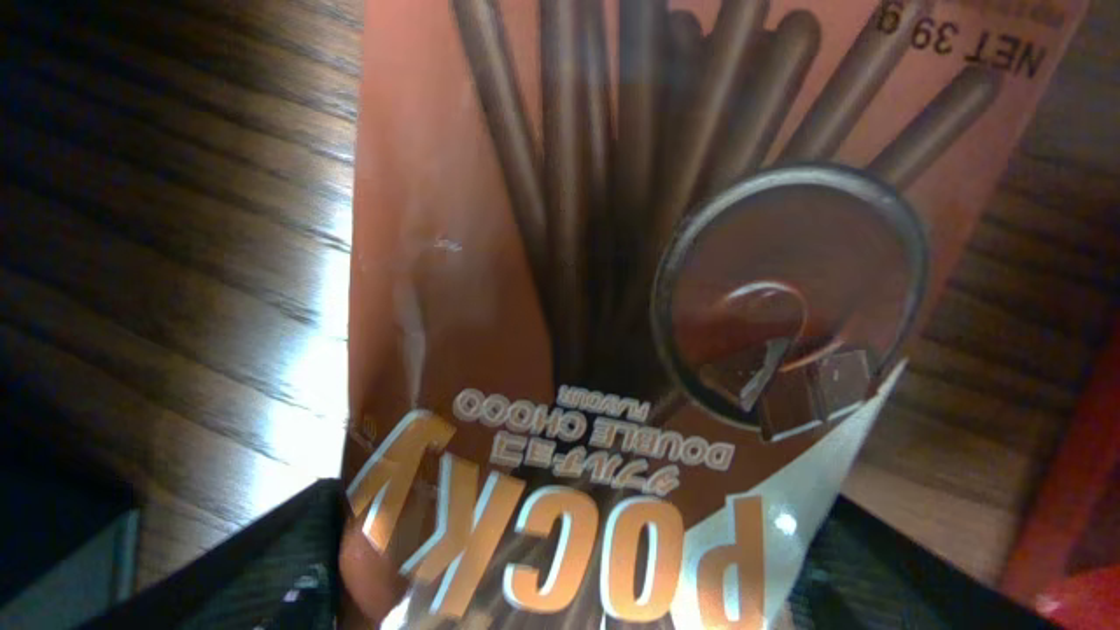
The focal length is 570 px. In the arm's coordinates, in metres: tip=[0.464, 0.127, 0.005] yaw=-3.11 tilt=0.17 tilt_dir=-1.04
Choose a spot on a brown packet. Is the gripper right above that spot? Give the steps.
Brown packet: pixel (671, 198)
Going straight down, the gripper lands at: (553, 520)
Gap right in the image ≈ 0.016 m
Gap up in the image ≈ 0.054 m
Image right, in the arm's axes = (cos(yaw), sin(yaw)) = (cos(-3.11), sin(-3.11)) = (-1.000, -0.032)
Image up, in the arm's axes = (-sin(yaw), cos(yaw)) = (0.032, -1.000)
Move = gap right × image right + gap up × image up = 0.016 × (-1.000, -0.032) + 0.054 × (0.032, -1.000) = (-0.014, -0.055) m
Target = tip + move = (0.464, 0.127) + (-0.014, -0.055) = (0.450, 0.072) m
Length of the move = √((-0.014)² + (-0.055)²) = 0.057 m
Lined up (within 0.02 m)? 0.057 ≥ 0.02, so no
